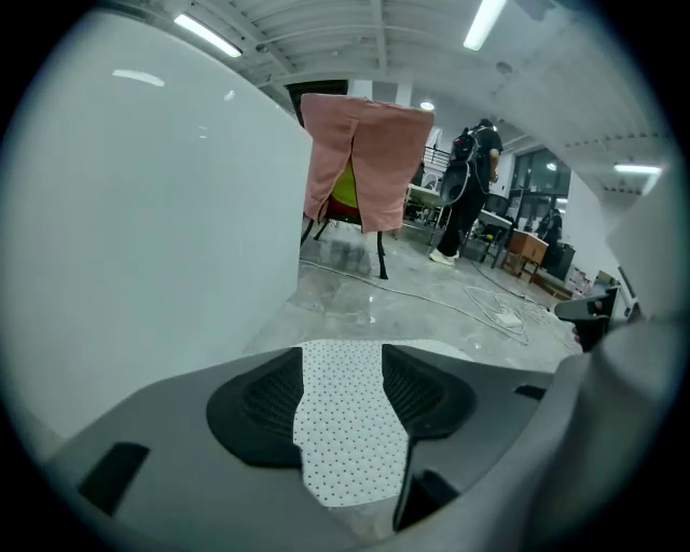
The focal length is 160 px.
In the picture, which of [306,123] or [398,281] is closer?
[306,123]

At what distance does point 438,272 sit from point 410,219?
1.646 meters

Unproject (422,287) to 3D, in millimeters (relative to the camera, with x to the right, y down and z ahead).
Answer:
(464, 98, 902)

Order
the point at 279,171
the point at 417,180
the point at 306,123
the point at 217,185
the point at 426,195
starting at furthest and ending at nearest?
the point at 417,180 > the point at 426,195 > the point at 306,123 > the point at 279,171 > the point at 217,185

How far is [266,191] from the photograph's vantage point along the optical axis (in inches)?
12.47

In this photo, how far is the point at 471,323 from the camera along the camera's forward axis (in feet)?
2.040

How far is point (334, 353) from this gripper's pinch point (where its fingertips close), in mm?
335

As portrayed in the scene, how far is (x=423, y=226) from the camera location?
2.350 m

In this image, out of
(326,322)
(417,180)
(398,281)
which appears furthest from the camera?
(417,180)

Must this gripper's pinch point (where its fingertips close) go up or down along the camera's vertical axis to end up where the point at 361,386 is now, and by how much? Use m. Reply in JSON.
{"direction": "down", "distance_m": 0.210}

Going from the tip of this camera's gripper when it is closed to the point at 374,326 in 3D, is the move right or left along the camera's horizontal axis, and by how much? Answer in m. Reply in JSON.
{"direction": "right", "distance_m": 0.098}

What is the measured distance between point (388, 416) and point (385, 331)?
0.278 m

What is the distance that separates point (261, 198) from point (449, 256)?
1768mm

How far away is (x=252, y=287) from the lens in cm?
35.5

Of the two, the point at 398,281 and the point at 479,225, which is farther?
the point at 479,225

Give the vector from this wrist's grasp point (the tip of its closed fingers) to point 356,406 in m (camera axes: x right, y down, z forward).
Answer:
(0.018, 0.226, 0.164)

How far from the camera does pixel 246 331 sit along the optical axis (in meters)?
0.353

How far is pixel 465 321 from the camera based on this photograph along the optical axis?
2.077 ft

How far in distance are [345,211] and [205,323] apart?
3.768 feet

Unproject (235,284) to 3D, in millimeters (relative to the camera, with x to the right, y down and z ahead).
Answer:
(-218, 27, 292)

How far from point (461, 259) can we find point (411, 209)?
1136mm

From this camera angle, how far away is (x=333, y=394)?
296 millimetres

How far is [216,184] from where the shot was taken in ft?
0.620

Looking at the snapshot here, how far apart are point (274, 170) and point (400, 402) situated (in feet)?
1.411

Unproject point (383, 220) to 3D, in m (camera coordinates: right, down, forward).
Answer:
(0.192, -0.245, 0.756)

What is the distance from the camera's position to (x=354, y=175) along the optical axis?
652 mm

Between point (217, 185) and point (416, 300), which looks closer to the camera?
point (217, 185)
